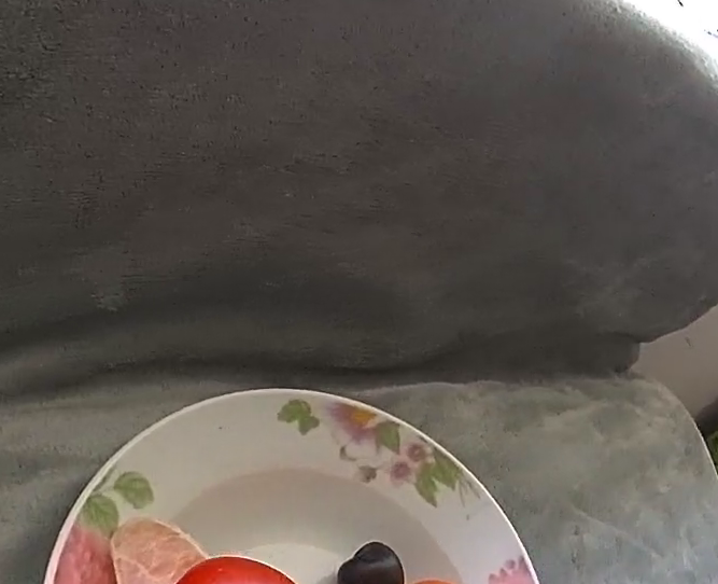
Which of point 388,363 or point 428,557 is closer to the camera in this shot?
point 428,557

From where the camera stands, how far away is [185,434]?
0.200 m

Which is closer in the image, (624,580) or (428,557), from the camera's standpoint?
(428,557)

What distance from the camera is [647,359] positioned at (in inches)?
18.65

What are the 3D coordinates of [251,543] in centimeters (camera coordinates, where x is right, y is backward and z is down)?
(-3.5, -20.9, 8.4)

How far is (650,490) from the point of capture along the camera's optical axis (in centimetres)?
34.5

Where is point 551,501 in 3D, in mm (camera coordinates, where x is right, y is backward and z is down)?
(96, -299, 96)

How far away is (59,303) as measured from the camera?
214 mm

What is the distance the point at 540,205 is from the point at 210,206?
13.5cm

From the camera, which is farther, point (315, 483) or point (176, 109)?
point (315, 483)

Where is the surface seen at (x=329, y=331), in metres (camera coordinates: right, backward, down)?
(-0.012, -0.274, 0.016)

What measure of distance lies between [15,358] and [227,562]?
15.9 centimetres

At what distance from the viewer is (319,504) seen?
0.225 metres

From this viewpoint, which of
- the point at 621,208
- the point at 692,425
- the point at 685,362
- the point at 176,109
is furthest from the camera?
the point at 685,362

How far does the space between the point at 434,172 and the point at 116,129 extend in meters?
0.111

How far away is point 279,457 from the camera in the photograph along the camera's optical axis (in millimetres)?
220

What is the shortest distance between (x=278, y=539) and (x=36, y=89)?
0.535ft

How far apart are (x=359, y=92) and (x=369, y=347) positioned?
0.414ft

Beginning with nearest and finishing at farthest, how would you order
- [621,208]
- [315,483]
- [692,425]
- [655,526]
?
[315,483] < [621,208] < [655,526] < [692,425]

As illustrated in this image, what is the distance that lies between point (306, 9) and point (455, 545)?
0.188 meters

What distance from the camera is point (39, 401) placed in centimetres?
22.4

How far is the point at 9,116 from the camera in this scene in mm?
155

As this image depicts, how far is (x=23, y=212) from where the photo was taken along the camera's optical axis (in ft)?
0.592
